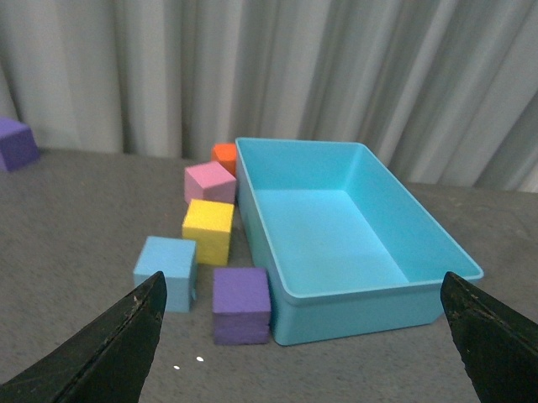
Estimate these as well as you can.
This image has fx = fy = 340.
To line the gripper up with the yellow block seen at (208,218), it needs to move 3.4 inches to the left.
The side of the gripper that the blue block seen at (169,255) is on is the left.
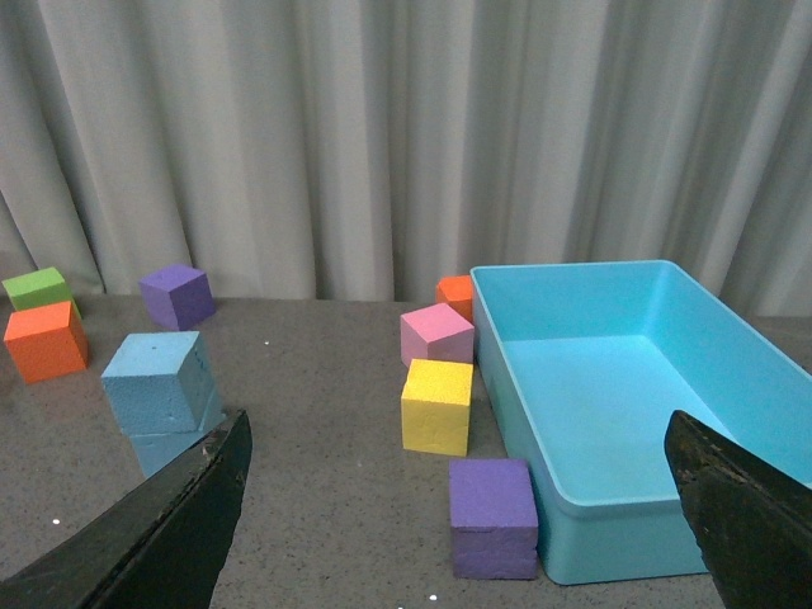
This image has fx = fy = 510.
To line the gripper up with the blue block seen at (159,381), it needs to move 7.5 inches to the left.
The side of the gripper that the purple cube seen at (495,519) is on is the right.
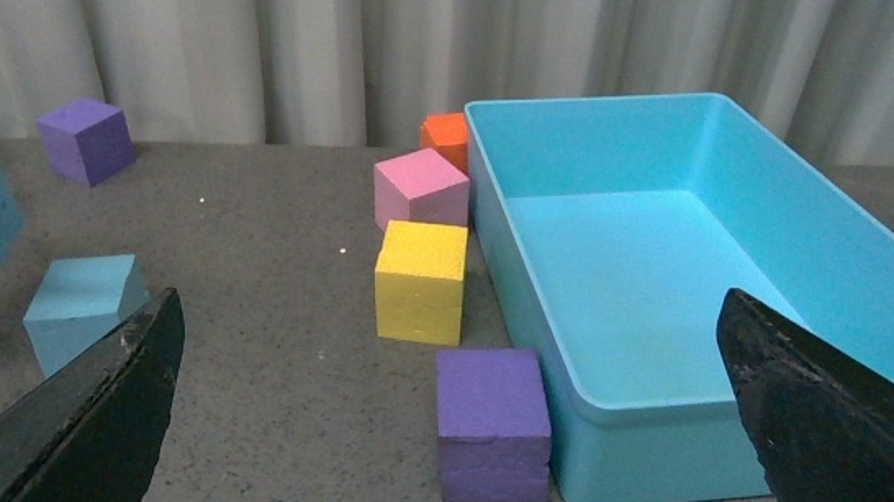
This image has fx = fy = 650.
To line the gripper up with the purple cube seen at (493,422), it needs to move 1.9 inches to the right.
The side of the gripper that the blue block seen at (85,295) is on is the left.
